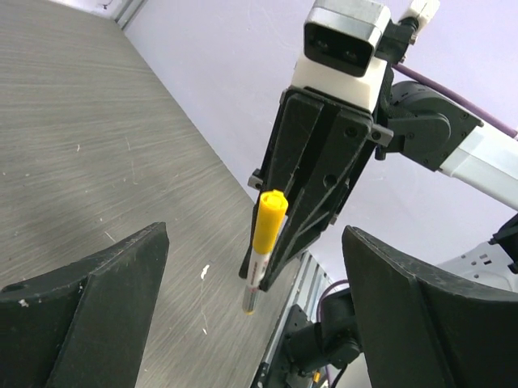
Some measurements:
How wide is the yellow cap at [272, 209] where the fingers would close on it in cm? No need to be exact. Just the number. 1
